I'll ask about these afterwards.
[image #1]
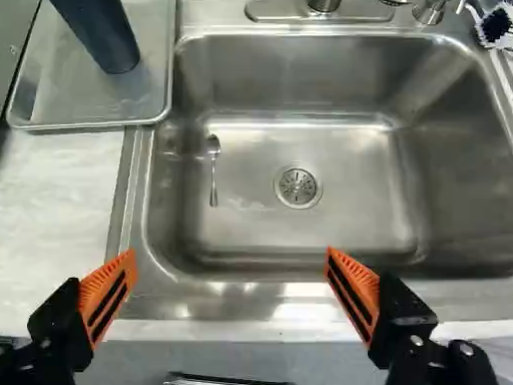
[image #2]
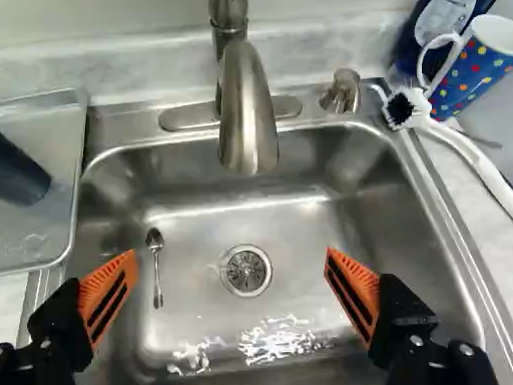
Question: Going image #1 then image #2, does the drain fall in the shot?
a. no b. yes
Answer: b

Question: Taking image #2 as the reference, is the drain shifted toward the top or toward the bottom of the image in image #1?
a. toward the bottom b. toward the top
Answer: b

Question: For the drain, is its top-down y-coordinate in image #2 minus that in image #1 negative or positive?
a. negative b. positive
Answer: b

